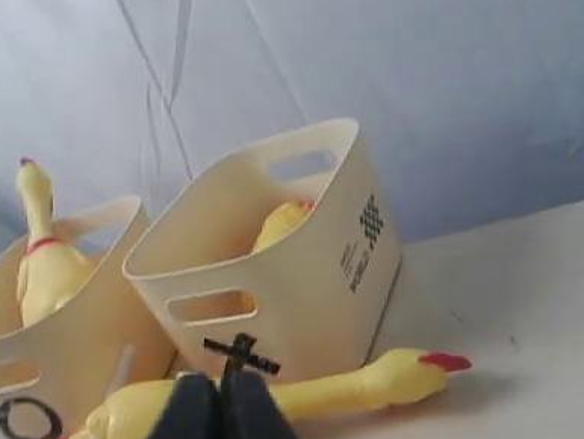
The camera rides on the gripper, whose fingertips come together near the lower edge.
### Advance the TCP 0.19 m along its approach direction: would it remain short of the chicken at pixel [404, 376]?
yep

### Quick one: is the chicken at pixel [404, 376] leftward of the tool tip?
nope

